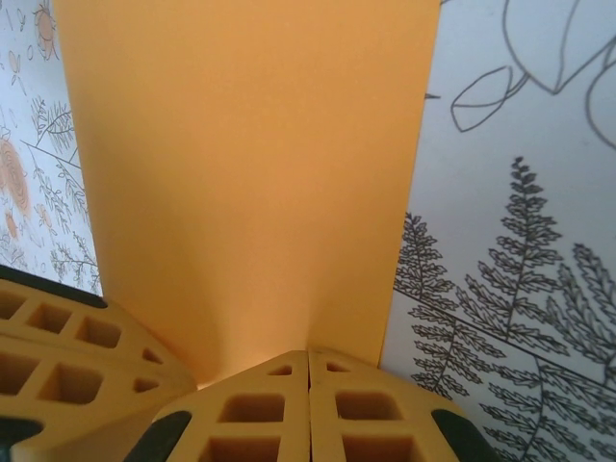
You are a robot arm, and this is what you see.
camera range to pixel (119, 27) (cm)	10.1
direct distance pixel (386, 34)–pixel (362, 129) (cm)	1.6
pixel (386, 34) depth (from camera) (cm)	6.0
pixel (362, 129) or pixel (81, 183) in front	pixel (362, 129)
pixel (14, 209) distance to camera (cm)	24.4
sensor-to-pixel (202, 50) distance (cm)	8.6
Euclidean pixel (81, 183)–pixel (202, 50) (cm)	10.6
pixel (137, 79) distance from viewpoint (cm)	10.4
